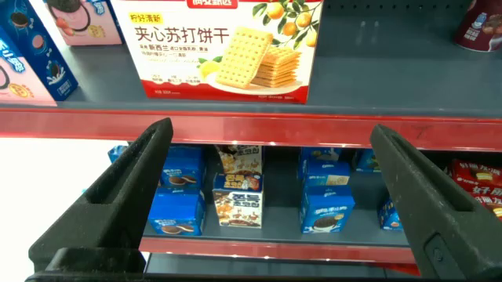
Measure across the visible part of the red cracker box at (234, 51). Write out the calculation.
Actual size ≈ 19.1 cm
Edge pixels: (130, 51), (314, 51)
Size in the image = 314 − 130 = 184 px
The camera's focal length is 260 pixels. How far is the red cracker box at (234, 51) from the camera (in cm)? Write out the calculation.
Distance = focal length × actual size ÷ size in the image = 260 × 19.1 ÷ 184 = 27.0 cm
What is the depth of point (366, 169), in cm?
70.4
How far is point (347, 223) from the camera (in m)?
0.629
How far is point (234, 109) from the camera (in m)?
0.302
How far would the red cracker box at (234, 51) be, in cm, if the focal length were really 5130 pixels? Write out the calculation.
Distance = focal length × actual size ÷ size in the image = 5130 × 19.1 ÷ 184 = 532.5 cm
